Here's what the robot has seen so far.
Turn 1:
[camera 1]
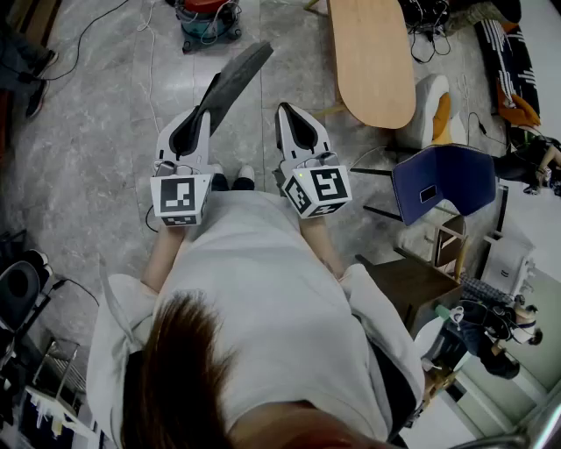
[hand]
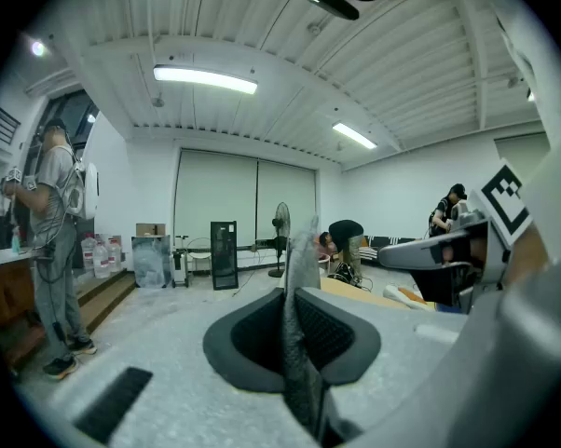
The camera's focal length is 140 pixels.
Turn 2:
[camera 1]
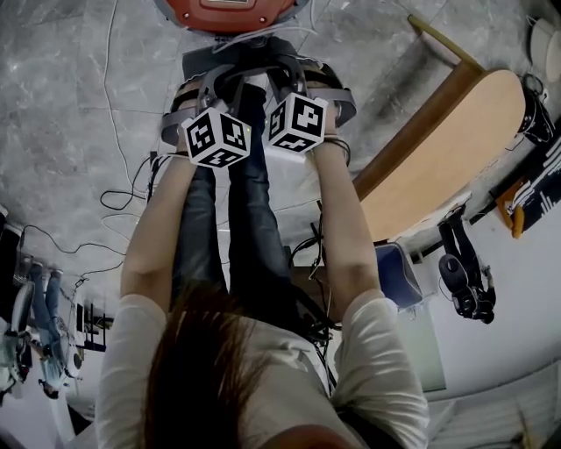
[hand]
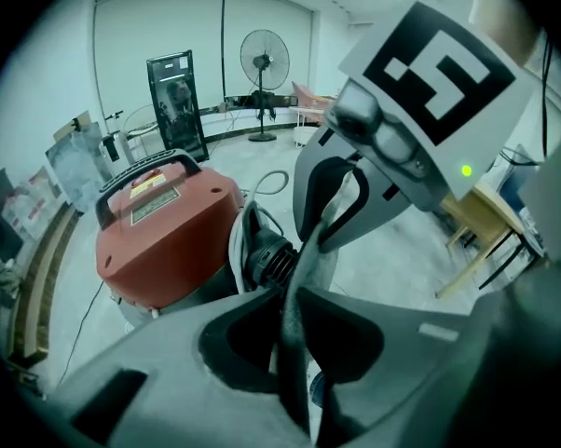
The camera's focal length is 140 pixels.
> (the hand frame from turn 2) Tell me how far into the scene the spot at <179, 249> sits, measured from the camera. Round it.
10 cm.
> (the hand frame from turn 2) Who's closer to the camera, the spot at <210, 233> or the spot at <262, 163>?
The spot at <210, 233>.
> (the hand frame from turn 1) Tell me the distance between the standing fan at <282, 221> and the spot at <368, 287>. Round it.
192 cm.
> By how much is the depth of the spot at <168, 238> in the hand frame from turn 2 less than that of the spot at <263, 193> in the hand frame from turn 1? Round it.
325 cm.
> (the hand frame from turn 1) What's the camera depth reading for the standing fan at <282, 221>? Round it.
276 cm.
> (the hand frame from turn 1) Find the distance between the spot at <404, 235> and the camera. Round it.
262 cm.
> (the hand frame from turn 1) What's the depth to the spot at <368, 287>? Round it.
193 cm.
